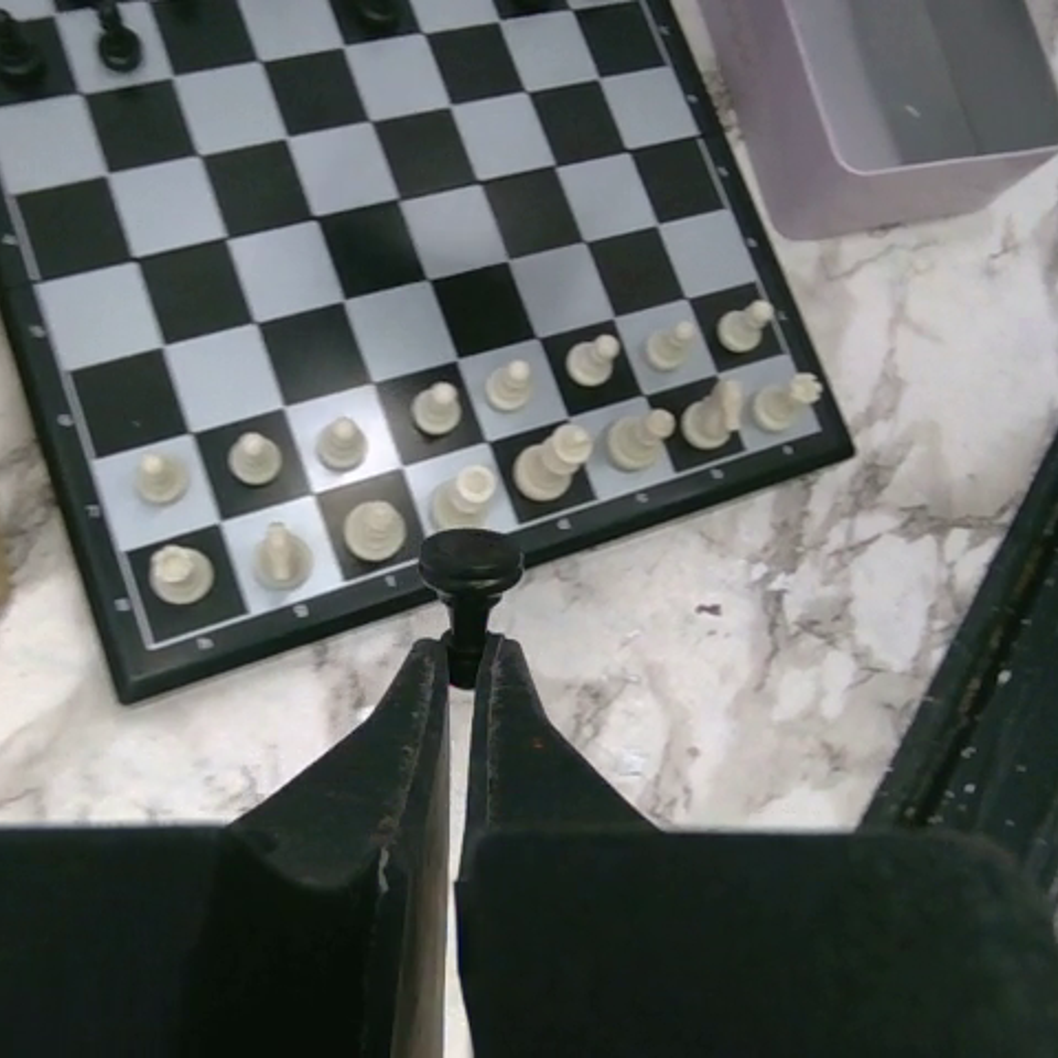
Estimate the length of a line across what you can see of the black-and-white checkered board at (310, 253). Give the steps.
Actual size ≈ 27.7 cm
Edges: (16, 352), (715, 119)
Apparent size = √((715 − 16)² + (352 − 119)²) = 737 px
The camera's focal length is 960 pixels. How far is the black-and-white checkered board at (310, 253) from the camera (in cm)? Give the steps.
Depth = focal length × actual size / apparent size = 960 × 27.7 / 737 = 36.1 cm
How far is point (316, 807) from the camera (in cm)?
8.2
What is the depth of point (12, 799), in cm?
29.9
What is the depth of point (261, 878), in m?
0.038
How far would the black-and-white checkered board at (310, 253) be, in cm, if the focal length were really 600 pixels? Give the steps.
Depth = focal length × actual size / apparent size = 600 × 27.7 / 737 = 22.6 cm
